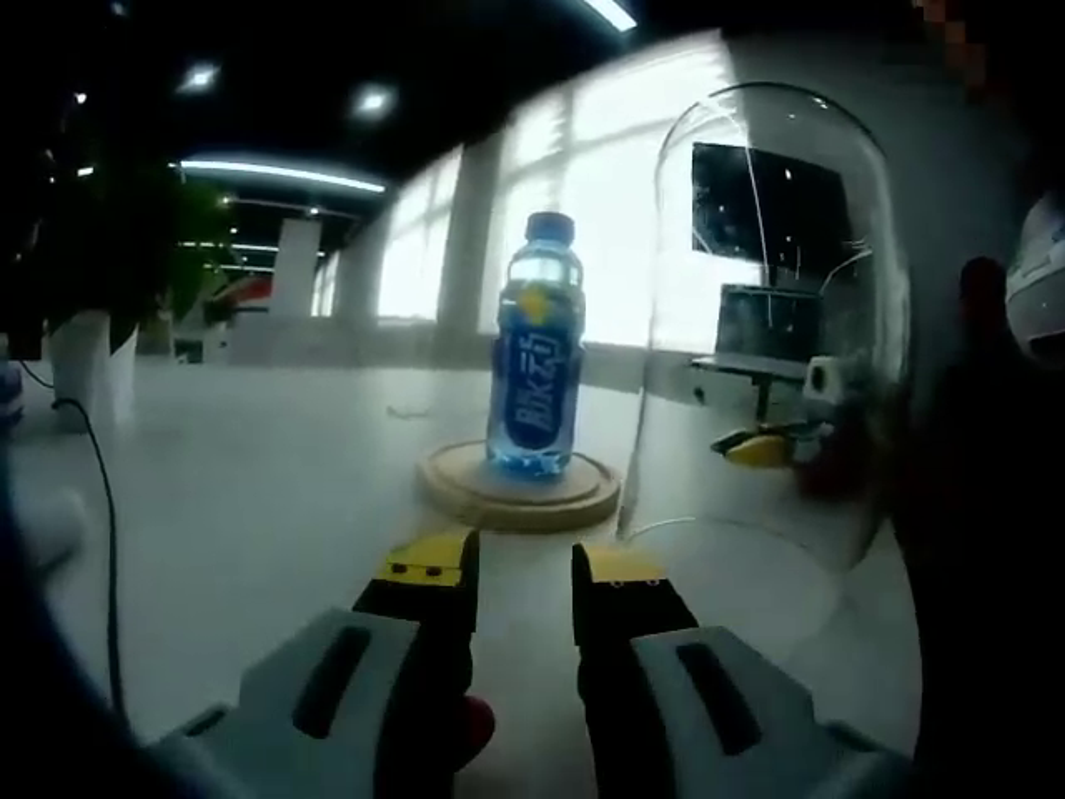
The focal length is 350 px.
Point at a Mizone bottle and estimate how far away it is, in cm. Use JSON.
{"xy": [536, 345], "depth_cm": 25.1}
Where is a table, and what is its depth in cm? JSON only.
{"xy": [248, 500], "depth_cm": 18.1}
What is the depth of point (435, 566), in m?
0.087
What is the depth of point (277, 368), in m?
0.848
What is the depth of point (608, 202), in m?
1.577
